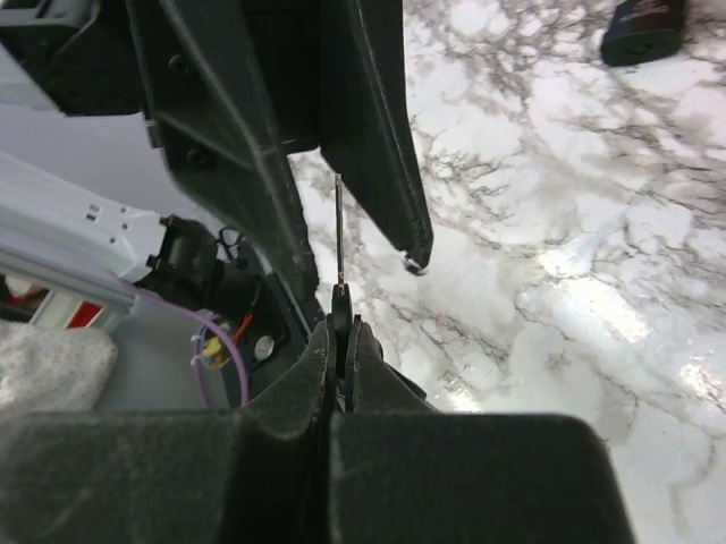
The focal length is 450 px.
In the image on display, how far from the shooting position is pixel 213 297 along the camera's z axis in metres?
0.509

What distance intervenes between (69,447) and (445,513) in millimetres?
28

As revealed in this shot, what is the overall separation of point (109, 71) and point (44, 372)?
60.5 centimetres

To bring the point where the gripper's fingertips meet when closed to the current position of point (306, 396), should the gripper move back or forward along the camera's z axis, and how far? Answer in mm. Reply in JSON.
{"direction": "back", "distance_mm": 63}

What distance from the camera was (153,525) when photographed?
0.029 metres

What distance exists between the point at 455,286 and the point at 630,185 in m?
0.154

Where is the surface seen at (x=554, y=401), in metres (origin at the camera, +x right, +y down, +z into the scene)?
(0.129, 0.087, 0.303)

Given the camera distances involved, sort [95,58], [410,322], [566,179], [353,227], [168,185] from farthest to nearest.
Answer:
[168,185], [353,227], [410,322], [566,179], [95,58]

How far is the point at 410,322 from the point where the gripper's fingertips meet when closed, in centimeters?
26.1

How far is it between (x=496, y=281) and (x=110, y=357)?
0.652 meters

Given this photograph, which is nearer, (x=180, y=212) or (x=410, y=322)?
(x=410, y=322)

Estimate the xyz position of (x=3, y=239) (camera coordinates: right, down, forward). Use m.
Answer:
(-0.529, -0.051, 0.643)

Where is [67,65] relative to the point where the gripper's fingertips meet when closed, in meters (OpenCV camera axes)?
(-0.138, -0.121, 0.064)

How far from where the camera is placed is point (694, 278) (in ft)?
0.919

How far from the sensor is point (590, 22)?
40.9 cm

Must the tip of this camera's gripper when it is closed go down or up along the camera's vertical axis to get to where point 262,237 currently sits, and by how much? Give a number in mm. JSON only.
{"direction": "up", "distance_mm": 30}

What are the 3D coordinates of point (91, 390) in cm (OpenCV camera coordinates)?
(-43.9, 18.6, 70.4)

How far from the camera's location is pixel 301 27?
14.7 centimetres

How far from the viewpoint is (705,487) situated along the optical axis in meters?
0.239

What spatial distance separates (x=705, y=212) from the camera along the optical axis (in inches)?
11.44

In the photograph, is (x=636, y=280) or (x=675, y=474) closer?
(x=675, y=474)

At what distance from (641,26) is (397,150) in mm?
339

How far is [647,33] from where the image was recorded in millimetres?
337

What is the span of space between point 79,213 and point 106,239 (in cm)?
3.1

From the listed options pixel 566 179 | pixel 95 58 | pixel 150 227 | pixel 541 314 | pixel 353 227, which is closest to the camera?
pixel 95 58

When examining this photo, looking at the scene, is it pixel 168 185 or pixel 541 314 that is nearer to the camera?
pixel 541 314

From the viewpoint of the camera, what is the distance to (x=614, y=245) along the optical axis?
12.54 inches
